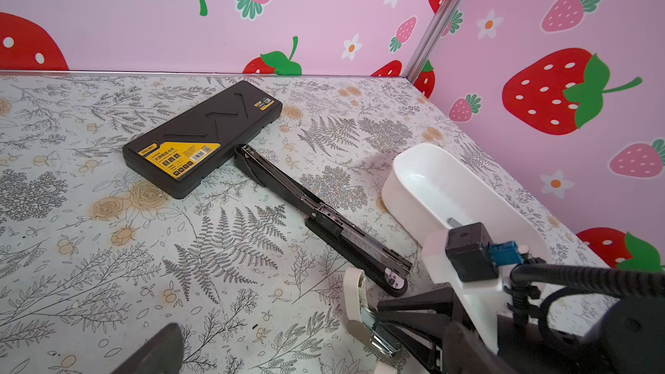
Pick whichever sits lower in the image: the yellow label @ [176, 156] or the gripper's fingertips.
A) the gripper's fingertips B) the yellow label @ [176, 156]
A)
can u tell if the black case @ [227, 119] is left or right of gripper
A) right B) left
B)
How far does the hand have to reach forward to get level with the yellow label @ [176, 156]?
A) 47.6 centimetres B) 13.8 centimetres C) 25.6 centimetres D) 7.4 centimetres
C)
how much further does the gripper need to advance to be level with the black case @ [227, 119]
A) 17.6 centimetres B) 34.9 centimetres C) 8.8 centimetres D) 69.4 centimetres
B)
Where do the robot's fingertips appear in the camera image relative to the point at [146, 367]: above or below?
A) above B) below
A)
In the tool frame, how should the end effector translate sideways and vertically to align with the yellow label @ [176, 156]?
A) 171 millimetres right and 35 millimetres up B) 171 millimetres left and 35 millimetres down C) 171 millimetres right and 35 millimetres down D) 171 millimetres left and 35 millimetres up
B)
